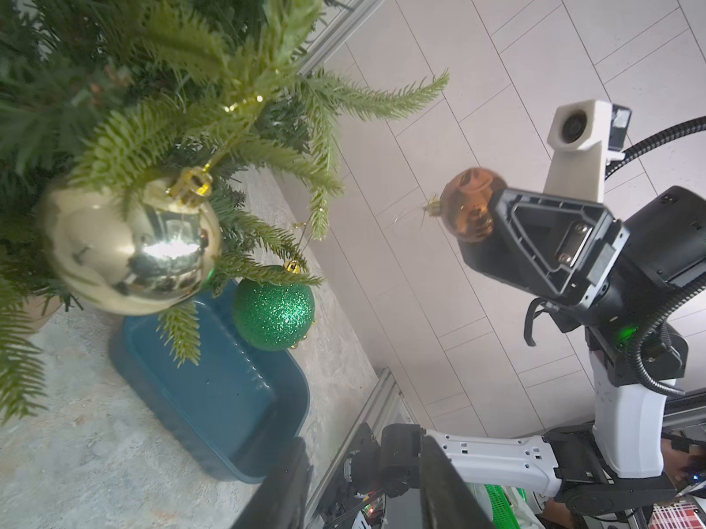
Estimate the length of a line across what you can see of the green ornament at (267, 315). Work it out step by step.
Real span ≈ 5.2 cm
Edge pixels: (233, 312), (313, 320)
Span in the image = √((313 - 233)² + (320 - 312)²) = 80 px
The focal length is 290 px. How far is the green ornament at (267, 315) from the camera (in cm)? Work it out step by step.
Distance = focal length × real span / span in the image = 290 × 5.2 / 80 = 18.9 cm
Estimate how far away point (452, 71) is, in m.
0.623
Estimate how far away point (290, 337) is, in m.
0.197
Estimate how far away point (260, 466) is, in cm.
35.1
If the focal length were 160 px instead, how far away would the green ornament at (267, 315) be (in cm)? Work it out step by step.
Distance = focal length × real span / span in the image = 160 × 5.2 / 80 = 10.4 cm
